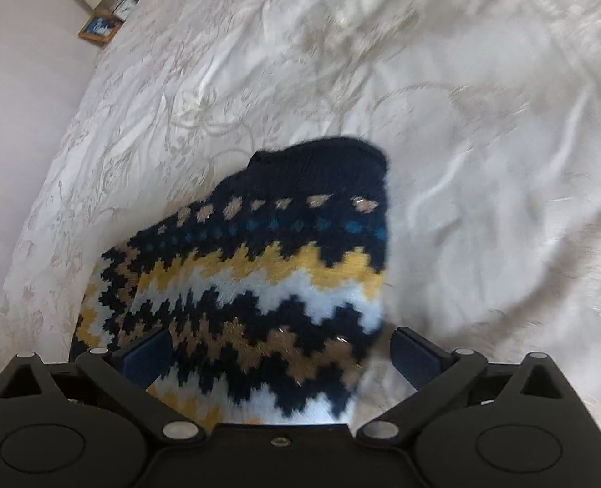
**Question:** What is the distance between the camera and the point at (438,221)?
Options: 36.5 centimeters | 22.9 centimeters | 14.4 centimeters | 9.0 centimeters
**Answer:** 14.4 centimeters

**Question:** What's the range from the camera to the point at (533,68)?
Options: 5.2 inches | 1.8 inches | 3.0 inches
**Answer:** 5.2 inches

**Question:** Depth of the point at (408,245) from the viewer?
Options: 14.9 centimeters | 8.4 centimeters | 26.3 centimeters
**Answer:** 14.9 centimeters

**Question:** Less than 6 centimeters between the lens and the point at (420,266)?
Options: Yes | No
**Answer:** No

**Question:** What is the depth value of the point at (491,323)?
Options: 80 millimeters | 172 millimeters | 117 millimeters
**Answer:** 117 millimeters

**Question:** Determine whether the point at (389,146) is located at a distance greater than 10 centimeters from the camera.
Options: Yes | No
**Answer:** Yes

